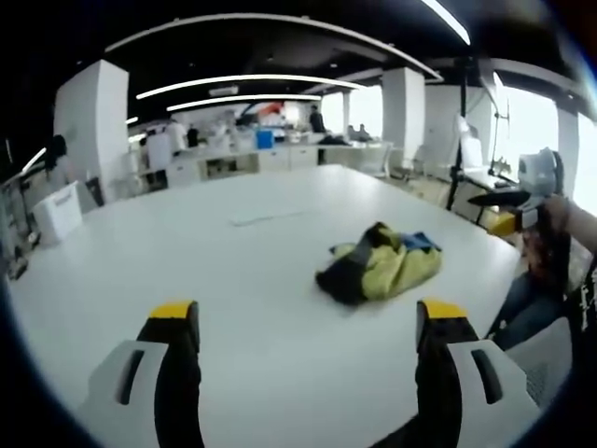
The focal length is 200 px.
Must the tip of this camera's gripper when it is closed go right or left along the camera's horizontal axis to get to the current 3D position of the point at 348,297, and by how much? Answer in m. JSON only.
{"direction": "right", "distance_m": 0.071}

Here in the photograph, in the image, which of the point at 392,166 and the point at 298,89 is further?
the point at 298,89

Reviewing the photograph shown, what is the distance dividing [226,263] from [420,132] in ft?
15.877

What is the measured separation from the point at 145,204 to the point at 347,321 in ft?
3.183

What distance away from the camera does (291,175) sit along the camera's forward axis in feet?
3.465

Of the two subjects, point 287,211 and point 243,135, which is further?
point 243,135

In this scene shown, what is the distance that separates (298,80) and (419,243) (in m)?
6.671

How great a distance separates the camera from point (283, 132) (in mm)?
5458

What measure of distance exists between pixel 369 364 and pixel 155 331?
0.783 ft

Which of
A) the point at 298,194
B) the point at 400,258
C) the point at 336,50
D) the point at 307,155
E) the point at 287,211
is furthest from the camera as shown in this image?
the point at 336,50

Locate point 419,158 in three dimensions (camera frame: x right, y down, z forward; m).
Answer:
(2.190, -1.182, 3.247)

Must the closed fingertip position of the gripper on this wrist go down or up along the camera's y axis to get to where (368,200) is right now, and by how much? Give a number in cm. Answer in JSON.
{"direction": "up", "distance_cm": 12.2}

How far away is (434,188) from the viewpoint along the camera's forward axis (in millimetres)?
3382

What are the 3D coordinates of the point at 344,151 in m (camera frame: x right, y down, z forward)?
(0.614, -1.073, 2.972)

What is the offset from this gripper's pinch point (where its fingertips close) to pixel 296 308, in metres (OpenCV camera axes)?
(-0.012, 0.087, 0.161)

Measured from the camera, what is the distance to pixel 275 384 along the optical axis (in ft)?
0.563

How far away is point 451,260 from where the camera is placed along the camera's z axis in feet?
1.194

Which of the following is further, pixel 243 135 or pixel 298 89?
pixel 298 89

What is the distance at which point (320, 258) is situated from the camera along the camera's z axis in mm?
404

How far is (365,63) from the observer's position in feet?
11.247

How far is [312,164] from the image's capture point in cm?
265.1

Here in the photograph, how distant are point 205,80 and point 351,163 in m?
4.223

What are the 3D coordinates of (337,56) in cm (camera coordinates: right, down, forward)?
(68.9, -358.1, 322.3)

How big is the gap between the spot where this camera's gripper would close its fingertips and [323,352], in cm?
15.4

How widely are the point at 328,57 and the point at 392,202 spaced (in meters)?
4.430

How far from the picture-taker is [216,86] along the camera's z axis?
179.41 inches

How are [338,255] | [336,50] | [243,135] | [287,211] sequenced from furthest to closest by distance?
[336,50] > [243,135] > [287,211] > [338,255]
